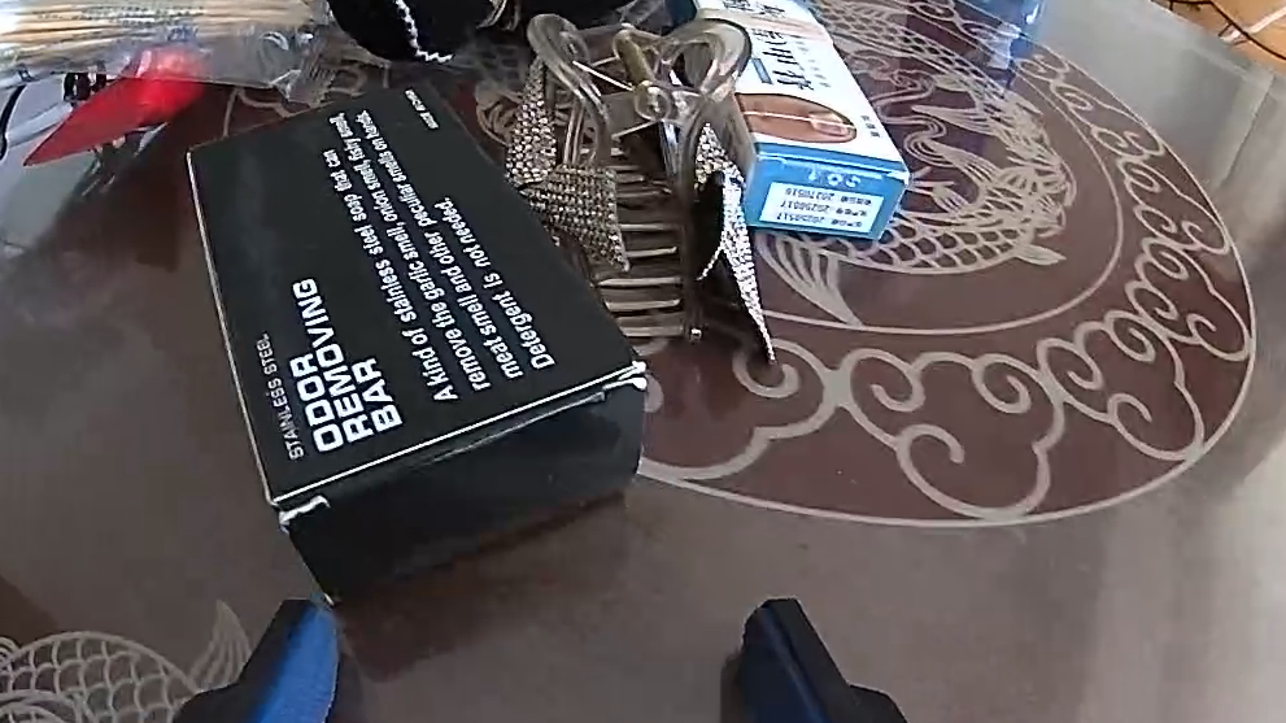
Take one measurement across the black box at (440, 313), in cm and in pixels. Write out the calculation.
Real span ~ 5.8 cm
Endpoints: (237, 382), (575, 269)
Span in pixels = sqrt((575 - 237)**2 + (382 - 269)**2) = 356 px
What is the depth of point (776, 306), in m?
0.17
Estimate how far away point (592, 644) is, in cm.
12.7
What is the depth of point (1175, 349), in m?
0.17
